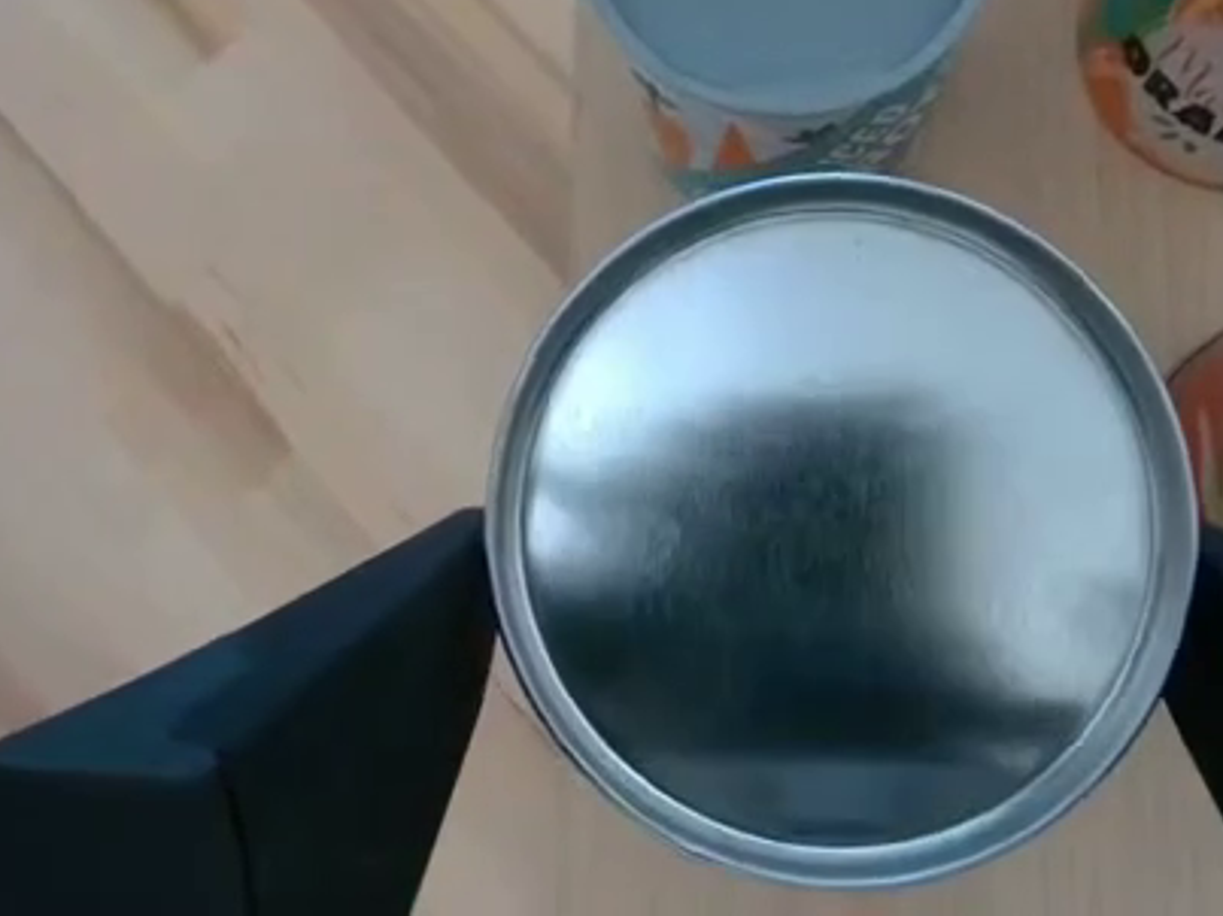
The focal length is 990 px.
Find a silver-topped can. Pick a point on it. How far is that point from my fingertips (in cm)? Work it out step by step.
Where the fingertips would meet: pixel (832, 544), depth ≈ 10.9 cm
Silver-topped can: pixel (842, 501), depth ≈ 9.7 cm
Ahead = object depth − fingertip depth = 9.7 − 10.9 = -1.2 cm
Right of the fingertips ≈ 0.0 cm
Down from the fingertips ≈ -0.6 cm
Distance = √(ahead² + right² + down²) = √((-1.2)² + 0.0² + (-0.6)²) = 1.3 cm
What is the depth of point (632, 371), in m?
0.10
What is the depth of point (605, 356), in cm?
10.0
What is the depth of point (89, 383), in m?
0.36
